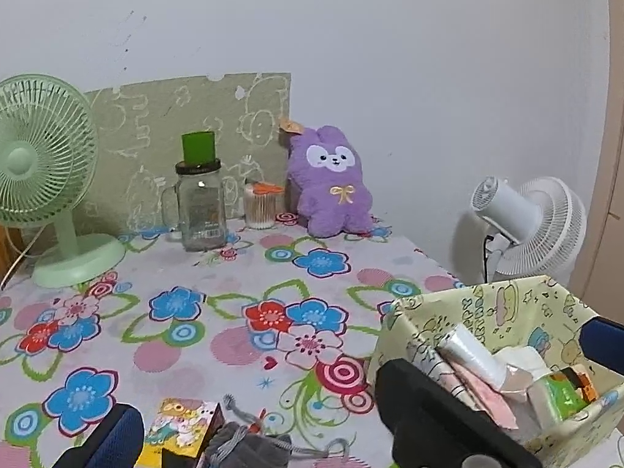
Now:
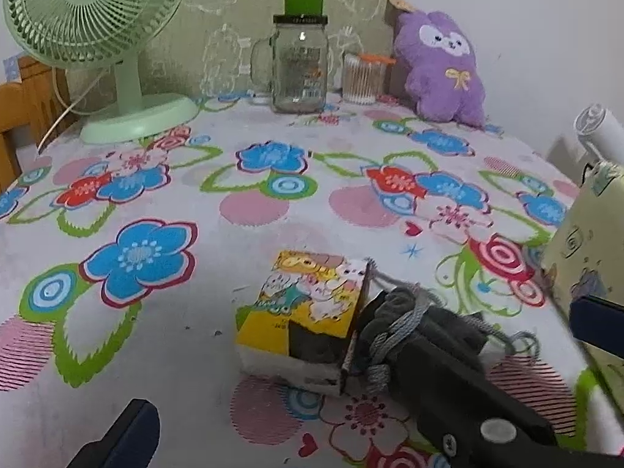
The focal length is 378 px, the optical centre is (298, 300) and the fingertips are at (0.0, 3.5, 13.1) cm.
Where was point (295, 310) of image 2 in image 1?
[167, 441]
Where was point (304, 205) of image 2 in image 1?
[192, 351]
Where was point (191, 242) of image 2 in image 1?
[114, 387]
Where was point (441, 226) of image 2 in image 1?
[295, 355]
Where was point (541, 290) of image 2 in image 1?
[371, 399]
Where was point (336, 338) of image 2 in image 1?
[190, 457]
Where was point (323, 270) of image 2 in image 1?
[188, 412]
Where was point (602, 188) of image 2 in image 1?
[392, 324]
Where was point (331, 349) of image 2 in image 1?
[186, 464]
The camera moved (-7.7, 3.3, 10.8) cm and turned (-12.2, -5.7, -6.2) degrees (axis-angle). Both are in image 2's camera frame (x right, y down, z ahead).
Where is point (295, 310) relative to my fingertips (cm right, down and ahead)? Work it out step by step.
Match in image 1: (167, 441)
Lens distortion: too large to triangulate
Depth by eye ≈ 17.1 cm
Right of the camera = (x − centre x) × depth ÷ focal length = (295 − 298) × 17.1 ÷ 378 = -0.1 cm
Down from the camera = (y − centre y) × depth ÷ focal length = (310 − 300) × 17.1 ÷ 378 = 0.5 cm
From the fingertips = (right, down, depth) − fingertips = (-0.1, 0.5, 17.1) − (0.0, 3.5, 13.1) = (-0.1, -3.0, 4.0) cm
Between the fingers? no
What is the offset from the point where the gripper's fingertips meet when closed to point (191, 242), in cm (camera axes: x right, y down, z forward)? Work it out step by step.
Match in image 1: (114, 387)
Lens distortion: too large to triangulate
Depth by eye ≈ 25.0 cm
Right of the camera ≈ -7.4 cm
Down from the camera ≈ -3.9 cm
From the fingertips = (right, down, depth) − fingertips = (-7.4, -3.9, 25.0) − (0.0, 3.5, 13.1) = (-7.4, -7.4, 11.9) cm
Between the fingers? no
